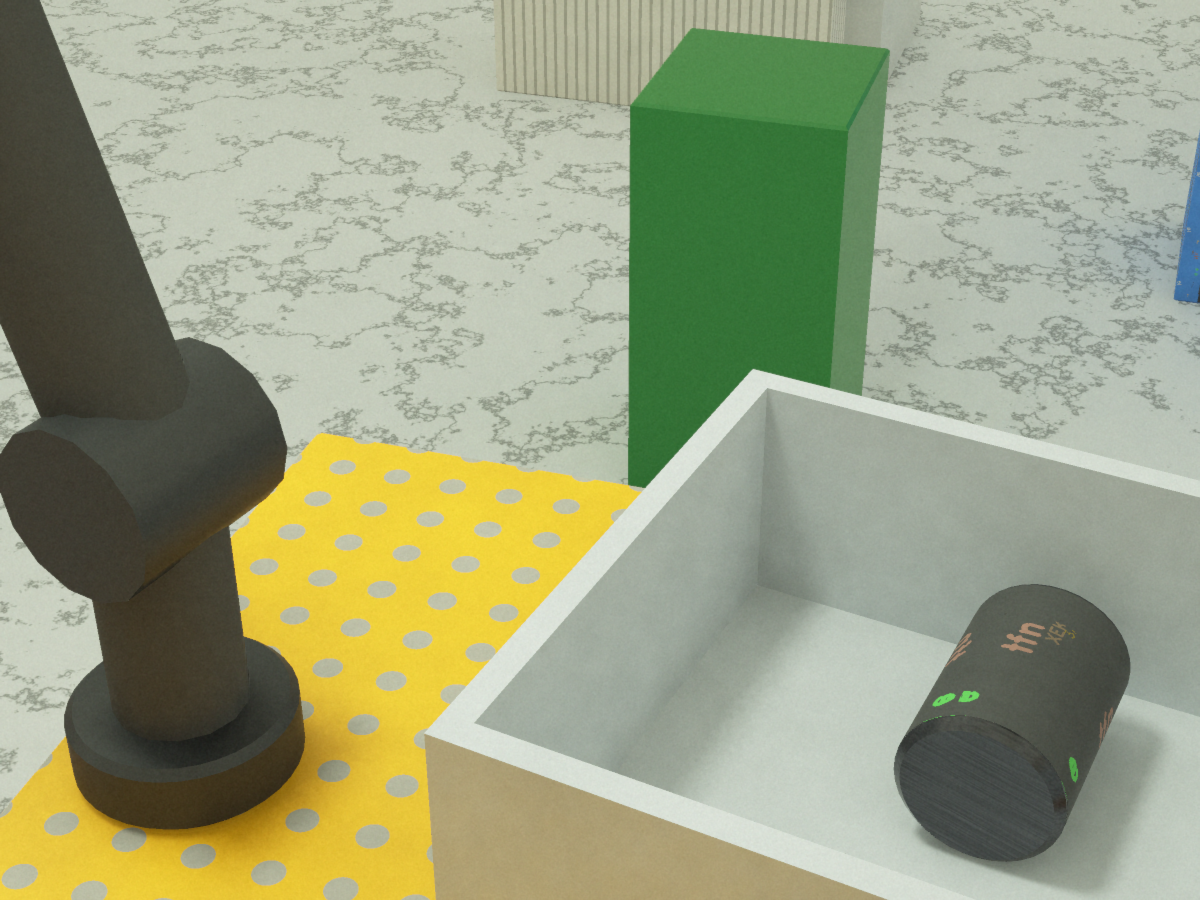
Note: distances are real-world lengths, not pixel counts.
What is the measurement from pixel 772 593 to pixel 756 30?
273.0 cm

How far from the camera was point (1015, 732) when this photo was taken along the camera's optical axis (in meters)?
0.761

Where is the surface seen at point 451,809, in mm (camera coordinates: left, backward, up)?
(56, -708, -135)

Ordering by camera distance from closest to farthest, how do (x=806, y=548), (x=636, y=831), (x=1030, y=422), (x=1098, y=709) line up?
1. (x=636, y=831)
2. (x=1098, y=709)
3. (x=806, y=548)
4. (x=1030, y=422)

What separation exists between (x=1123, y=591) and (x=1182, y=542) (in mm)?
40

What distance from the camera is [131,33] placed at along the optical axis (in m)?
4.062

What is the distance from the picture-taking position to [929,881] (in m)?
0.791

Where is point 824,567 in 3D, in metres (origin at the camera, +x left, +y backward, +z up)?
(-0.112, -0.940, -0.058)

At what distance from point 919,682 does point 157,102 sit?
3.117 m

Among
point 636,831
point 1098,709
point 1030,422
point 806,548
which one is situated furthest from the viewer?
point 1030,422

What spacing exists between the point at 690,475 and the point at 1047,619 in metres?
0.167

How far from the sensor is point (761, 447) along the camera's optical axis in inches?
36.13

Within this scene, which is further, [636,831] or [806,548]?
[806,548]

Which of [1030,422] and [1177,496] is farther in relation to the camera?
[1030,422]

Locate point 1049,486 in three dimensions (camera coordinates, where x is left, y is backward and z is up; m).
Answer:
(-0.204, -0.856, -0.017)

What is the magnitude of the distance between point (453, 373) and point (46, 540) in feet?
6.802

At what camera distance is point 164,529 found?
0.738 metres

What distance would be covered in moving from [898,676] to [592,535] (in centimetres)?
19.1

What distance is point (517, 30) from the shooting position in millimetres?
3692

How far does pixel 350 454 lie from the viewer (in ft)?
3.535

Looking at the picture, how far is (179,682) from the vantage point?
803 millimetres

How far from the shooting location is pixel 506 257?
3156mm
